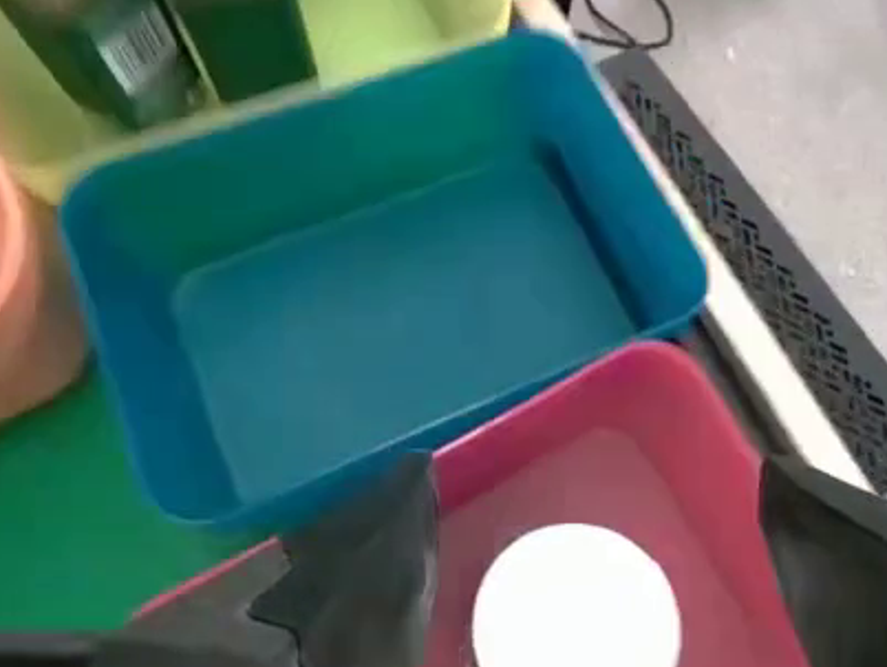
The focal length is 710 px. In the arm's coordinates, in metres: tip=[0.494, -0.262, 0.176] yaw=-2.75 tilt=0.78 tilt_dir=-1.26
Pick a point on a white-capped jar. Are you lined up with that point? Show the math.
White-capped jar: pixel (574, 626)
Going straight down, the gripper lands at: (562, 548)
Offset right in the image ≈ 0.004 m
Offset up in the image ≈ -0.018 m
Image right, in the arm's axes = (cos(yaw), sin(yaw)) = (cos(-2.75), sin(-2.75)) = (-0.924, -0.382)
Image up, in the arm's axes = (-sin(yaw), cos(yaw)) = (0.382, -0.924)
Move = offset right · image right + offset up · image up = 0.004 · (-0.924, -0.382) + (-0.018) · (0.382, -0.924) = (-0.011, 0.015) m
Target = tip + move = (0.494, -0.262) + (-0.011, 0.015) = (0.483, -0.247) m
Length of the move = √((-0.011)² + 0.015²) = 0.019 m
Lined up (within 0.02 m)? 0.019 < 0.02, so yes
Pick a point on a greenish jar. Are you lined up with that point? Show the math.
Greenish jar: pixel (133, 40)
Going straight down, the gripper lands at: (562, 548)
Offset right in the image ≈ -0.158 m
Offset up in the image ≈ 0.189 m
Image right, in the arm's axes = (cos(yaw), sin(yaw)) = (cos(-2.75), sin(-2.75)) = (-0.924, -0.382)
Image up, in the arm's axes = (-sin(yaw), cos(yaw)) = (0.382, -0.924)
Move = offset right · image right + offset up · image up = -0.158 · (-0.924, -0.382) + 0.189 · (0.382, -0.924) = (0.218, -0.114) m
Target = tip + move = (0.494, -0.262) + (0.218, -0.114) = (0.712, -0.376) m
Length of the move = √(0.218² + (-0.114)²) = 0.246 m
Lined up (within 0.02 m)? 0.246 ≥ 0.02, so no
